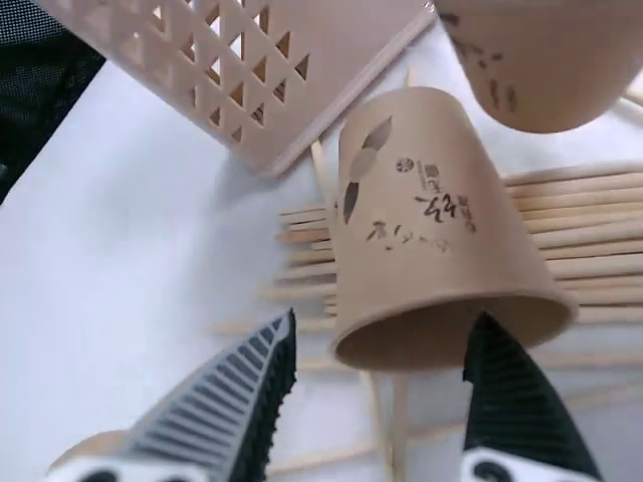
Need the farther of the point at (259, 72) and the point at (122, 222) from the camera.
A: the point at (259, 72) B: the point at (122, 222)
B
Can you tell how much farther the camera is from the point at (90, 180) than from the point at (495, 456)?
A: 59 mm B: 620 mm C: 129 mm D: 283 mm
D
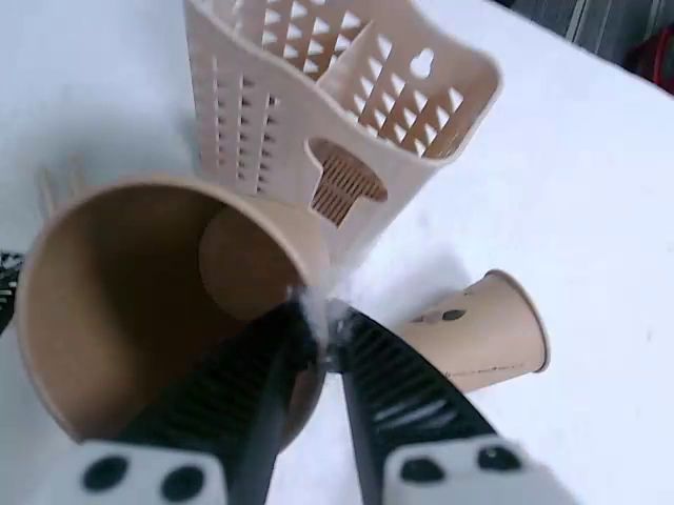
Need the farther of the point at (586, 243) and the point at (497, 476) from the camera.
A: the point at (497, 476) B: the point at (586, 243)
B
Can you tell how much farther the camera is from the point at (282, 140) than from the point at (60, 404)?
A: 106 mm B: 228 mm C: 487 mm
A
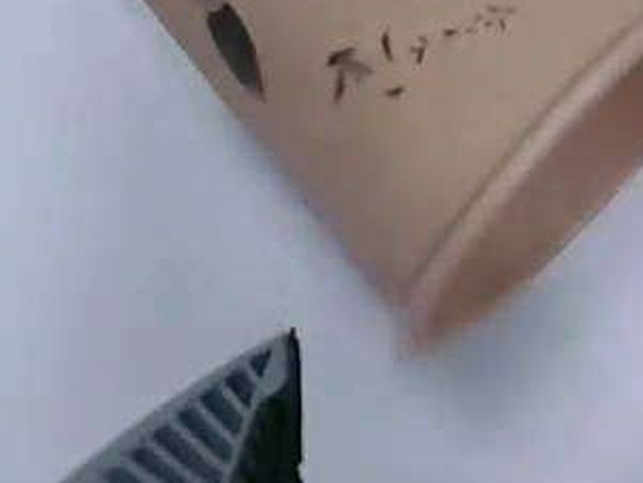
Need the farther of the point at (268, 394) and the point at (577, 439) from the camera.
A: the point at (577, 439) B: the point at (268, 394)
A
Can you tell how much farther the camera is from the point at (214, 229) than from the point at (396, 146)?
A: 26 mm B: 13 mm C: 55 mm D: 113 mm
D
